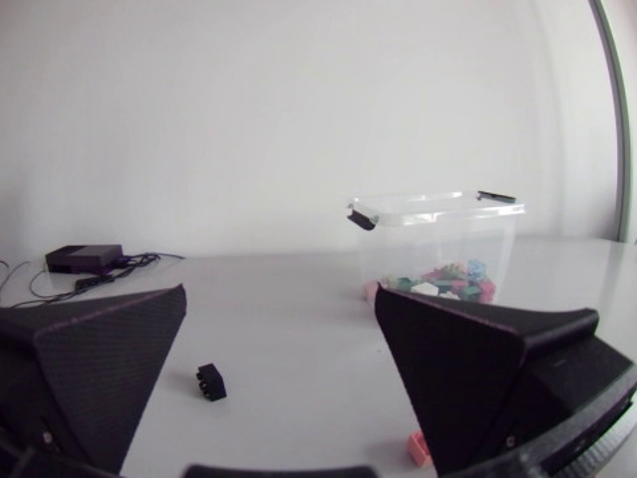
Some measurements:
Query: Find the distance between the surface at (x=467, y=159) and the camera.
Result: 78.9 centimeters.
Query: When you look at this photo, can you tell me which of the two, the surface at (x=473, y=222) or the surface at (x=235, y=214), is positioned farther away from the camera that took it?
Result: The surface at (x=235, y=214).
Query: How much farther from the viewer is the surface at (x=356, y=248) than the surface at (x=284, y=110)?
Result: 10.9 centimeters.
